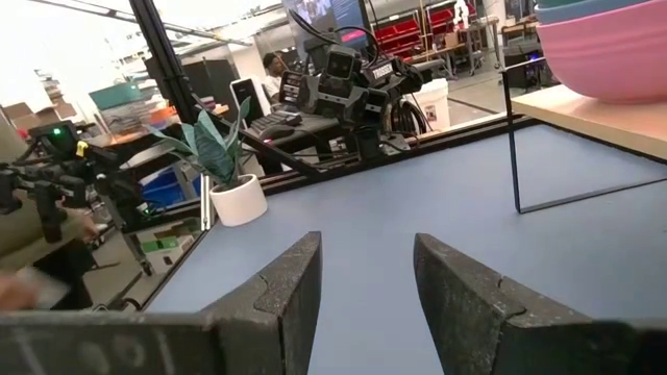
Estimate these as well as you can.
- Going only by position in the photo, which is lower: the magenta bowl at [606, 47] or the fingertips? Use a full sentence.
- The fingertips are lower in the photo.
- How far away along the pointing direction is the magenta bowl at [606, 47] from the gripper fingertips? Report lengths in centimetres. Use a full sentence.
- The gripper's remaining advance to be level with the magenta bowl at [606, 47] is 16.5 centimetres.
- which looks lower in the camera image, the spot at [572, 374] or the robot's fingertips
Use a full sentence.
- In the camera image, the spot at [572, 374] appears lower than the robot's fingertips.
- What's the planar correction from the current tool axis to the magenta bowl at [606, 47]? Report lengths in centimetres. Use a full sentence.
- To line the gripper up with the magenta bowl at [606, 47] in its own frame, it should move 18.3 centimetres right and 6.7 centimetres up.
